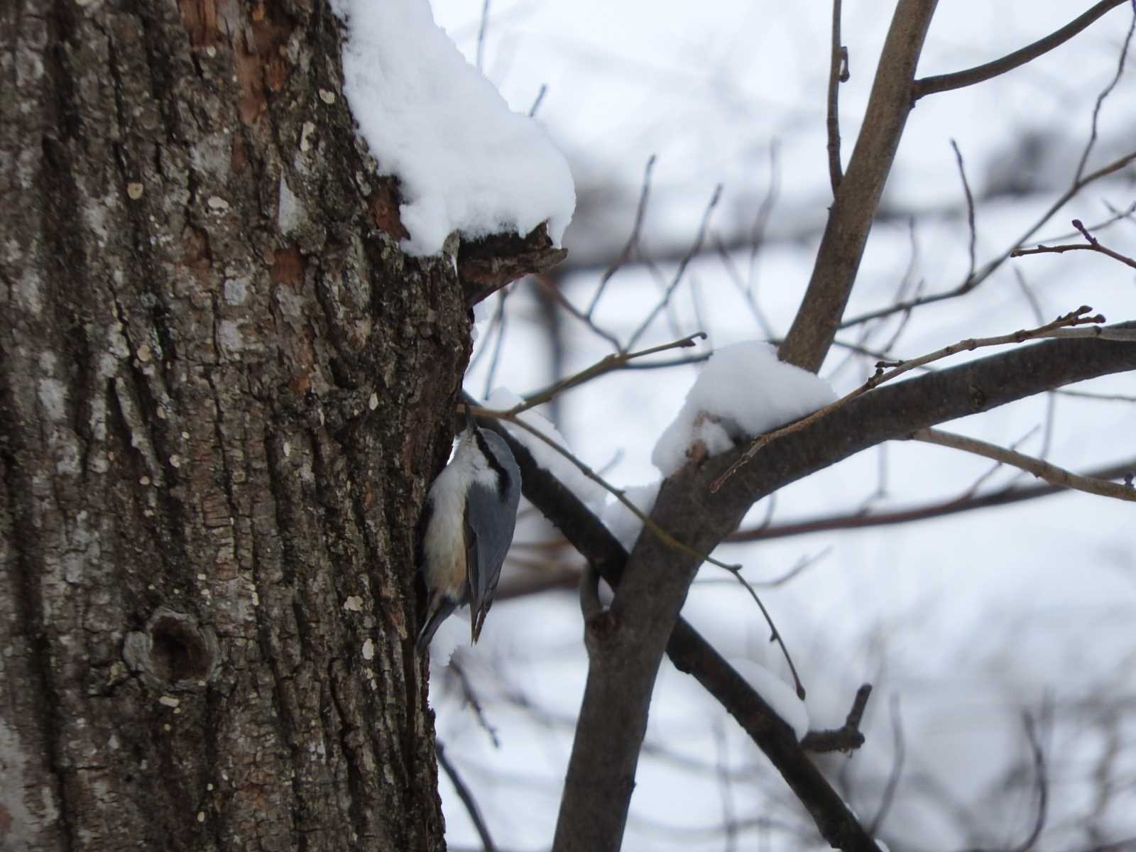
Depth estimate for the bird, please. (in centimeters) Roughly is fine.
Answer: 89 centimeters
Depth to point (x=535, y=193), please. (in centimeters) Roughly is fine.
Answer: 74 centimeters
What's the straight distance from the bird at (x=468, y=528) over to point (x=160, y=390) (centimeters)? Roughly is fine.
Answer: 29 centimeters
